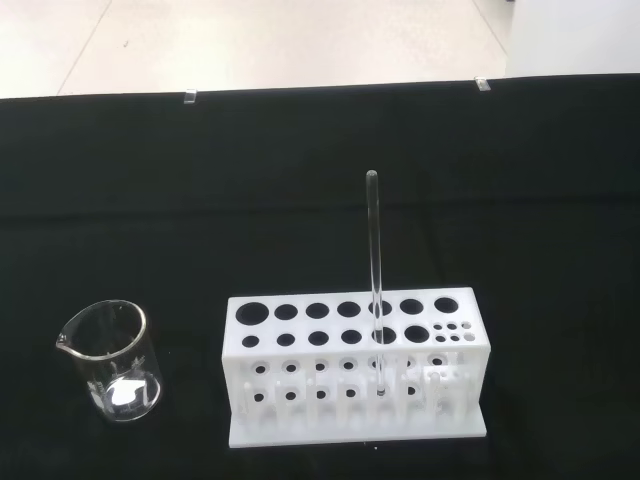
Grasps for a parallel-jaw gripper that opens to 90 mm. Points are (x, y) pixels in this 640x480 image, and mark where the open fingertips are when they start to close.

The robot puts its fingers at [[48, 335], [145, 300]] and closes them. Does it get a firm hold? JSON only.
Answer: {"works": false, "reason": "slips"}

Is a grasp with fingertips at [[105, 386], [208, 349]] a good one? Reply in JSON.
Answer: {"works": false, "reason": "finger_hits_object"}

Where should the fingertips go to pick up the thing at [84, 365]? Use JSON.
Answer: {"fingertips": [[57, 371], [159, 331]]}

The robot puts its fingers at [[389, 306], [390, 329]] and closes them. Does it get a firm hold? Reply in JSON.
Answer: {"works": false, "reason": "finger_hits_object"}

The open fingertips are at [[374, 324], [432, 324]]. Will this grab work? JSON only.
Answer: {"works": false, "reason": "too_narrow"}

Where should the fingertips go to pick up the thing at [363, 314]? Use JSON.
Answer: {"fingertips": [[357, 196], [359, 219]]}

